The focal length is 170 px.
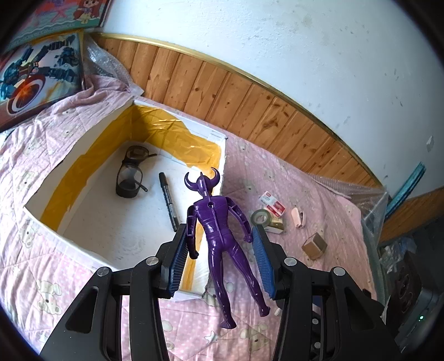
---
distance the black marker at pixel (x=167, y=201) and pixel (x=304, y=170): 62.3 cm
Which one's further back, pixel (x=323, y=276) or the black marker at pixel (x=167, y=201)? The black marker at pixel (x=167, y=201)
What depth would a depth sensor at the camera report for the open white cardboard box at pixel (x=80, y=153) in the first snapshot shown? 19.9 cm
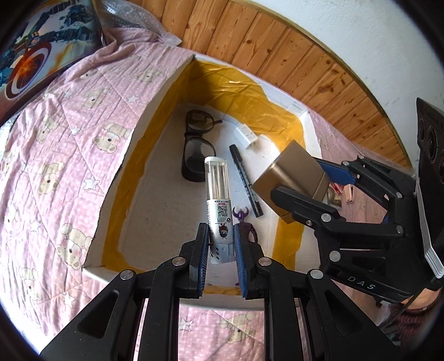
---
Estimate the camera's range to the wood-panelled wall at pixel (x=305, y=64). 38.6 cm
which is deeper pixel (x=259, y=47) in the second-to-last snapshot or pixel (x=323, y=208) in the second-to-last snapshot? Pixel (x=323, y=208) in the second-to-last snapshot
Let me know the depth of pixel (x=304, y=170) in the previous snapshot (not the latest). 69.9 cm
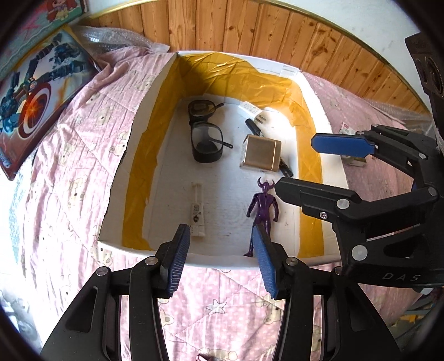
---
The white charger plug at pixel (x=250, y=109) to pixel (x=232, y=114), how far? 3.8 cm
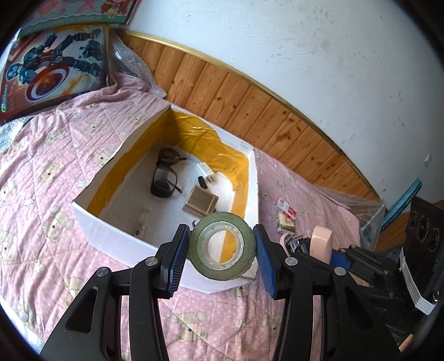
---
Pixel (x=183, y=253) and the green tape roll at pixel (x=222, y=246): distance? 23.4 cm
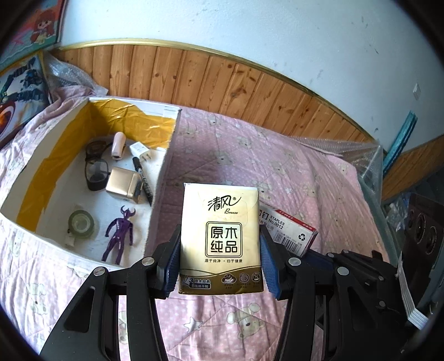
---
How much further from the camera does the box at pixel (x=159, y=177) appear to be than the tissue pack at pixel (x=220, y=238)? 8.9 cm
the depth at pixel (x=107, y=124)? 31.7 cm
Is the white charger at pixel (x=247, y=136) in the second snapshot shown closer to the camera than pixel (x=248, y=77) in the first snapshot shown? Yep
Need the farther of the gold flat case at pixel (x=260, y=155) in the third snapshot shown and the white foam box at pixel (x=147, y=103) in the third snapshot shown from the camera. The gold flat case
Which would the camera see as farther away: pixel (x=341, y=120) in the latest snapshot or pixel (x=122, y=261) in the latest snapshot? Pixel (x=341, y=120) in the latest snapshot
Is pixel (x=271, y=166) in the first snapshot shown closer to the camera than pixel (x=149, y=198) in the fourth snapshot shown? Nope
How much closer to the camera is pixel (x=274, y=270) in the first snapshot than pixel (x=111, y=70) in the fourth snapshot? 37.6 cm
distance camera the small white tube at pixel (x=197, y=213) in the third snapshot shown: 22.7 cm
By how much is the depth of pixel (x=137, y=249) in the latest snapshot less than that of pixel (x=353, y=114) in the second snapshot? 23.6 cm
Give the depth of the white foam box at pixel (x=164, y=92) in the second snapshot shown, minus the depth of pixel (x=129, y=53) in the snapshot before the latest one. -26.2 cm
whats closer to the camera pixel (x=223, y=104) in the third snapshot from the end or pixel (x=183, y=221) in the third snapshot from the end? Pixel (x=183, y=221) in the third snapshot from the end
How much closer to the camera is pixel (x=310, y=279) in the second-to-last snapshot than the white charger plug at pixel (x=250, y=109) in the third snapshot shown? 24.5 cm
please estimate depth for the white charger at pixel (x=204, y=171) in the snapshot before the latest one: 41.1 cm
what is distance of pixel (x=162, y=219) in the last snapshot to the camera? 28.1 cm
